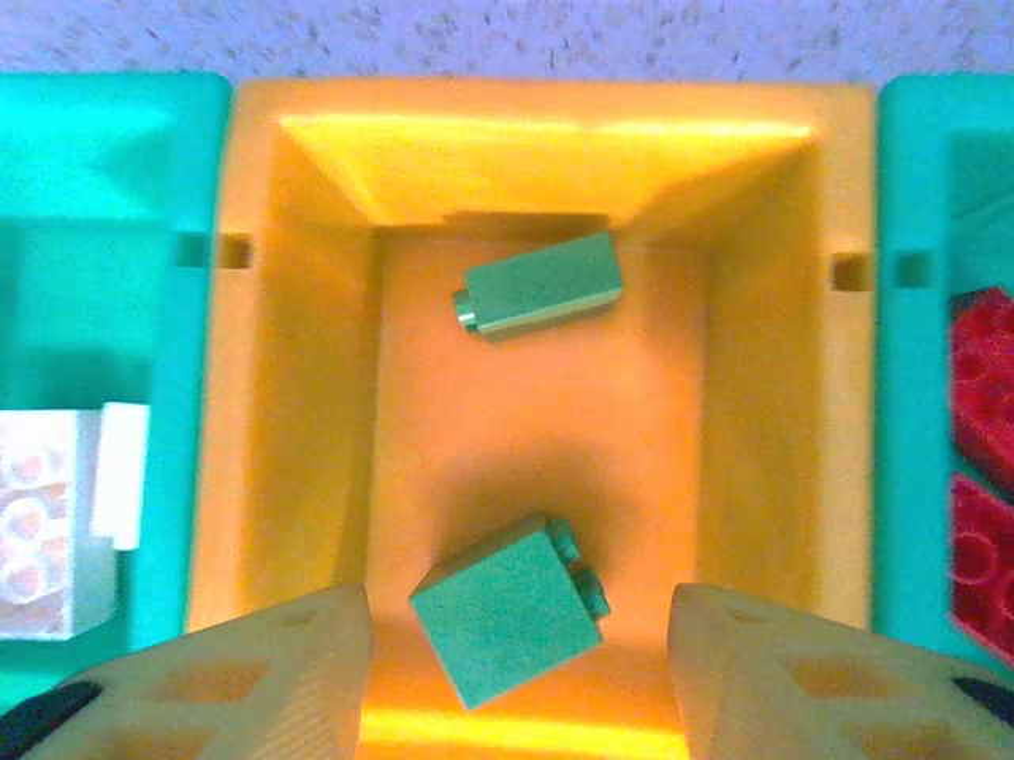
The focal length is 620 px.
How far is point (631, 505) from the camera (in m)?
0.18
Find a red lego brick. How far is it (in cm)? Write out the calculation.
Location: (979, 518)
Edge pixels: (982, 486), (982, 642)
Apparent size = 642 - 486 = 156 px
Real size ≈ 4.0 cm
Distance from the camera = focal length · real size / apparent size = 620 · 4.0 / 156 = 15.9 cm
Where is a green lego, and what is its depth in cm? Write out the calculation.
Location: (512, 608)
Edge pixels: (434, 647), (586, 568)
Apparent size = √((586 - 434)² + (647 - 568)²) = 171 px
Real size ≈ 4.5 cm
Distance from the camera = focal length · real size / apparent size = 620 · 4.5 / 171 = 16.3 cm
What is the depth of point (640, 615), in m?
0.18
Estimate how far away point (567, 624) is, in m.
0.15
